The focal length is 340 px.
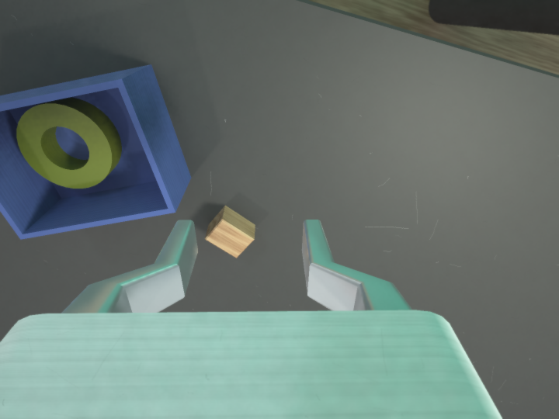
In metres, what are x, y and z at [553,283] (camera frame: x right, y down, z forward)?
(0.283, 0.076, 0.349)

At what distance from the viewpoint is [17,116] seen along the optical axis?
0.244m

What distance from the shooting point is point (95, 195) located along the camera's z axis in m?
0.270

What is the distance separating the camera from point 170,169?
0.765 ft

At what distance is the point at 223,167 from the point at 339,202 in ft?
0.336

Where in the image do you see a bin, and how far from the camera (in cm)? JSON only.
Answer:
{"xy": [125, 182], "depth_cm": 27.3}

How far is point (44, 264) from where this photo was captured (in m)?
0.317

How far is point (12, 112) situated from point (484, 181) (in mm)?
370

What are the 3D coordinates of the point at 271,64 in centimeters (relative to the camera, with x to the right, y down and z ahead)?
(-0.6, -10.0, 23.4)

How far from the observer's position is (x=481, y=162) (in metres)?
0.276

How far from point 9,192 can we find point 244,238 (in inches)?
6.56

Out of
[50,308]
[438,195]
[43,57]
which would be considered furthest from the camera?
[50,308]

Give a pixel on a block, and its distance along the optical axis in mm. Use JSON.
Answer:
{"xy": [230, 232], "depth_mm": 276}

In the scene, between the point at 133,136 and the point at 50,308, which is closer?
the point at 133,136

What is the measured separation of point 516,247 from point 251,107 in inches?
11.08

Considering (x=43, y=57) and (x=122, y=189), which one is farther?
(x=122, y=189)

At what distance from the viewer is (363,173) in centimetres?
27.8

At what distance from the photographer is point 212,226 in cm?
28.3

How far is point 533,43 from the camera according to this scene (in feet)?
3.008
